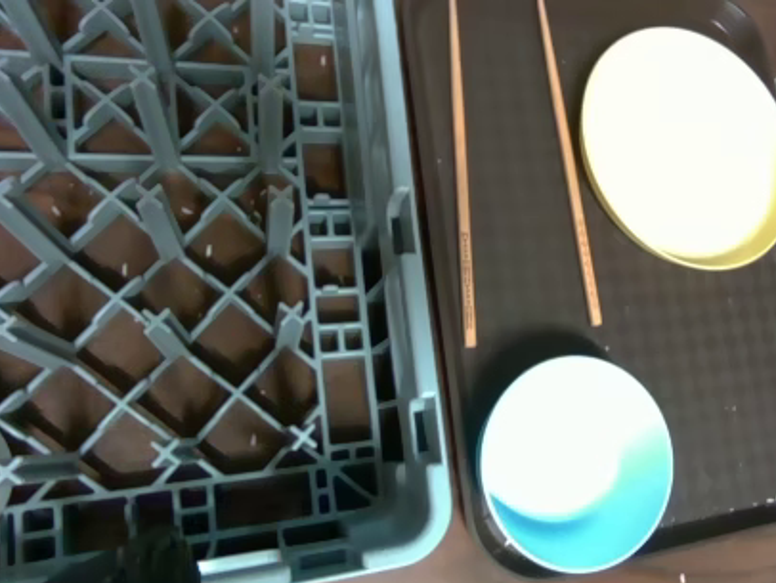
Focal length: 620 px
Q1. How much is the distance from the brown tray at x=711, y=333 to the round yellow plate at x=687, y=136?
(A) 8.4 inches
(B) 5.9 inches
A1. B

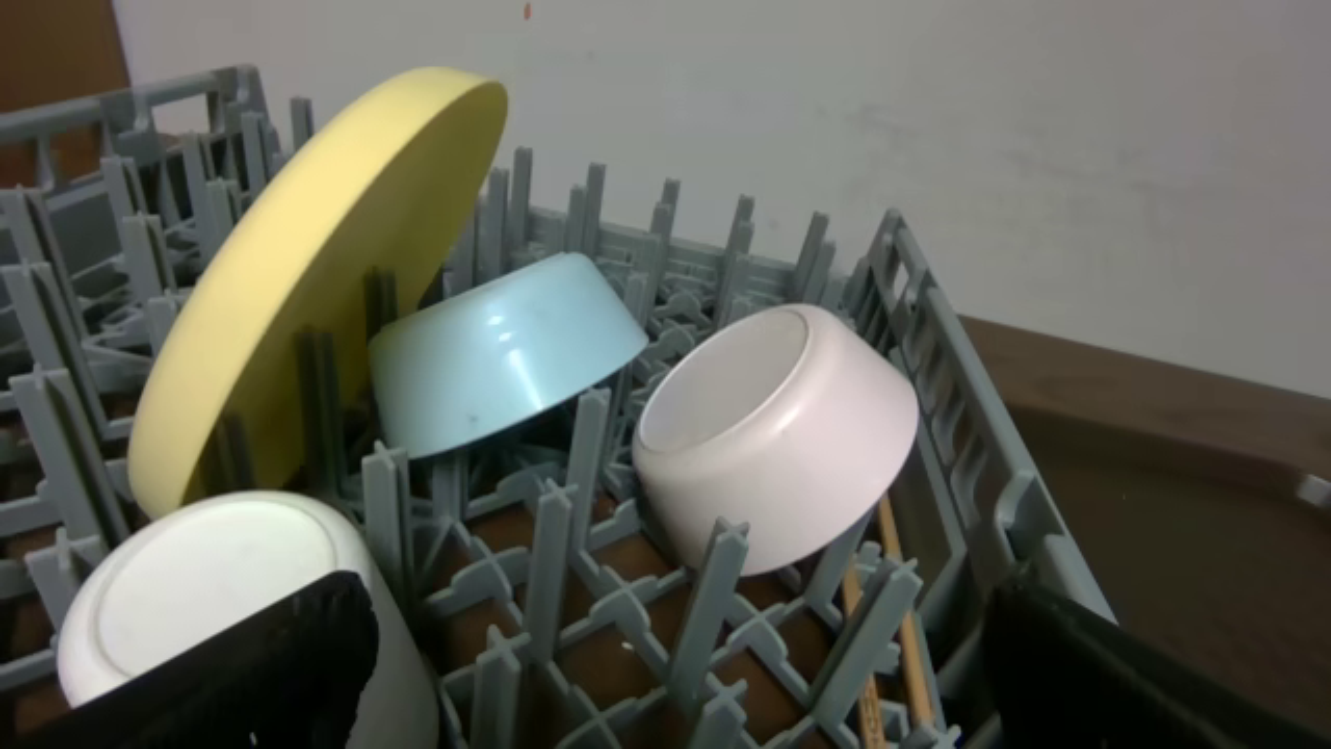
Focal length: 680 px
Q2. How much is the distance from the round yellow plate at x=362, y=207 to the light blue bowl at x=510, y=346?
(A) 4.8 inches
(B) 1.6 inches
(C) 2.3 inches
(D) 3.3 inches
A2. D

